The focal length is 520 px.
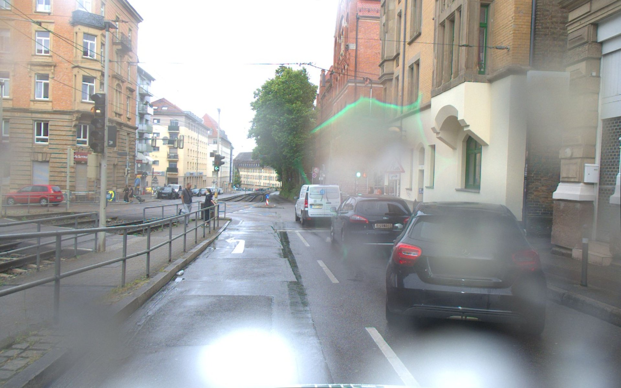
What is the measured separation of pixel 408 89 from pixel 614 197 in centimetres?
1739

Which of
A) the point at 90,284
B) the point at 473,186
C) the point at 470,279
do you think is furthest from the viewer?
the point at 473,186

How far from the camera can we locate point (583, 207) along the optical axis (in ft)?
36.5

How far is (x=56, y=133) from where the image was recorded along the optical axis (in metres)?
45.4

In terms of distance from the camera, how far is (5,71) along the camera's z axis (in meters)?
44.9

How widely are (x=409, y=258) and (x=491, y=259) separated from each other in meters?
0.85

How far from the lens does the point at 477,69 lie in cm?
1622

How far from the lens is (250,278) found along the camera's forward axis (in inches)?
369

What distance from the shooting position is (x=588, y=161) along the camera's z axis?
36.6 ft

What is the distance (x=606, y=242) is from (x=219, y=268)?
7.97 metres

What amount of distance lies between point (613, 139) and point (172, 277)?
30.9 ft

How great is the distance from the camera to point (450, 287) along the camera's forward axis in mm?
5495

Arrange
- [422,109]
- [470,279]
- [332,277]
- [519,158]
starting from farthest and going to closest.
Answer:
[422,109] → [519,158] → [332,277] → [470,279]

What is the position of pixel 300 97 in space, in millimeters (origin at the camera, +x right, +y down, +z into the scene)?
(-2203, -13481, 78805)

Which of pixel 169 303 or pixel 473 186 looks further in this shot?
pixel 473 186

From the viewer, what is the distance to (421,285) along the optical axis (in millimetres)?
5588

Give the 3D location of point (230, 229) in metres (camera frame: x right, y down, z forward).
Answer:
(-3.55, 1.52, 21.78)

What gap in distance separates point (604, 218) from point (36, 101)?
4635 cm

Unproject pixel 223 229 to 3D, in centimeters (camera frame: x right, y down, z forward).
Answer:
(-373, 148, 2122)

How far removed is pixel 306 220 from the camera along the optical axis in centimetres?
2344

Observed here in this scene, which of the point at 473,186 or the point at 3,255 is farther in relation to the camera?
the point at 473,186

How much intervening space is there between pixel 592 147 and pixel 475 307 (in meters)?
7.42

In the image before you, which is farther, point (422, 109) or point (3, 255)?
point (422, 109)
